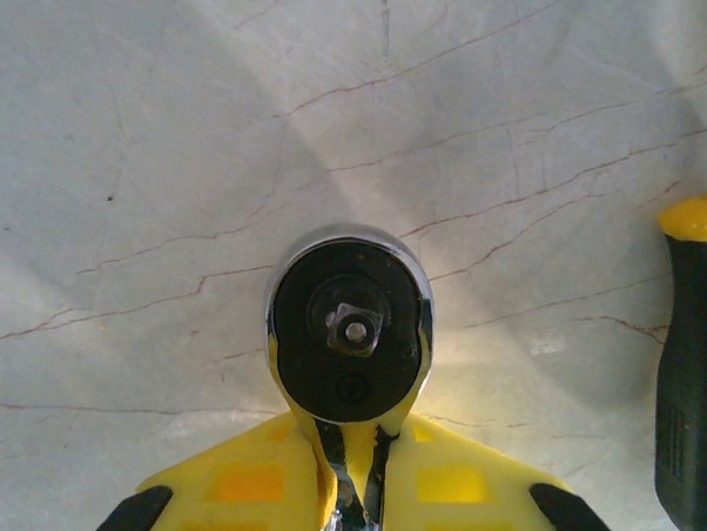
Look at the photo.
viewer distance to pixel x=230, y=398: 9.5 cm
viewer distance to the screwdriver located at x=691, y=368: 7.7 cm
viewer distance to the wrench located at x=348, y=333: 7.2 cm
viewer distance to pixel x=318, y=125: 7.8 cm
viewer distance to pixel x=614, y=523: 9.9 cm
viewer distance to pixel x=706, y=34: 7.1 cm
